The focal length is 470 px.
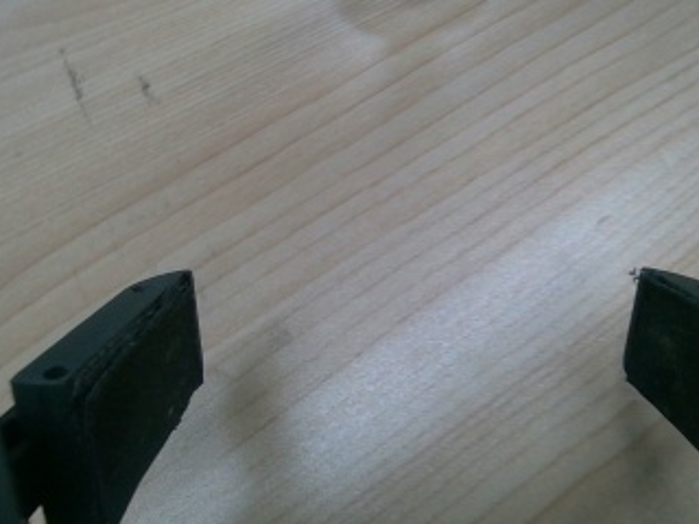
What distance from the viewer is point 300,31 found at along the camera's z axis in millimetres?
159

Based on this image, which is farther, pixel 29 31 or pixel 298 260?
pixel 29 31

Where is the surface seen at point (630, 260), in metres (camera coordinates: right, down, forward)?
(0.067, 0.000, 0.111)

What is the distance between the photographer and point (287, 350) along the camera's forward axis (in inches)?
4.38

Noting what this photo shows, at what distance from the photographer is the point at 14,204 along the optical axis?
0.140 m

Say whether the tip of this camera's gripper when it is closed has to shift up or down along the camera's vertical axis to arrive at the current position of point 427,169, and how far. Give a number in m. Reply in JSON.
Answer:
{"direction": "up", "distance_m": 0.032}

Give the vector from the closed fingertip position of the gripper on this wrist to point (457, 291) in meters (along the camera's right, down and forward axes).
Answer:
(0.013, 0.001, 0.000)

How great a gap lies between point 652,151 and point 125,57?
0.168 m

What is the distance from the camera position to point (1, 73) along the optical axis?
16.7cm

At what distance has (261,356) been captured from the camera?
11.1 centimetres

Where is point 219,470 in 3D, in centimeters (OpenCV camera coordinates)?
(-2.8, 4.5, 10.1)

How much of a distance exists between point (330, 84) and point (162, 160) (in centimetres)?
5.6

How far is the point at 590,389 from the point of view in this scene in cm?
10.0

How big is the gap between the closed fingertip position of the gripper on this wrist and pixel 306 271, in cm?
2.5

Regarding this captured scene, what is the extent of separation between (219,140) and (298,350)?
7.0 cm

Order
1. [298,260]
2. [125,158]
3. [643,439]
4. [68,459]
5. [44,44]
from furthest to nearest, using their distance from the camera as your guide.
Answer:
[44,44] > [125,158] > [298,260] > [643,439] > [68,459]

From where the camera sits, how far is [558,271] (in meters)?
0.112

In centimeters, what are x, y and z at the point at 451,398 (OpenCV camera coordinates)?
(2.2, 3.0, 10.2)

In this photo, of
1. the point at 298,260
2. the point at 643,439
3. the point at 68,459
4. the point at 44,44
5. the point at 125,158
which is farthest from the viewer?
the point at 44,44

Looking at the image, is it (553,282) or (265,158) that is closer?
(553,282)

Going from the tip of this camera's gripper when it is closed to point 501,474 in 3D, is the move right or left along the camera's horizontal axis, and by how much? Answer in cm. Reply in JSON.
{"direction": "right", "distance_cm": 1.8}

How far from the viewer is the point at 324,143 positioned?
137 mm

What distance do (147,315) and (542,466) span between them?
8.1 cm

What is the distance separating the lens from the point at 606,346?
10.3cm

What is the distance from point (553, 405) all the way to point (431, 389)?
2.6 centimetres

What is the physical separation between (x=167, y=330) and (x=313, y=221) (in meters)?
0.055
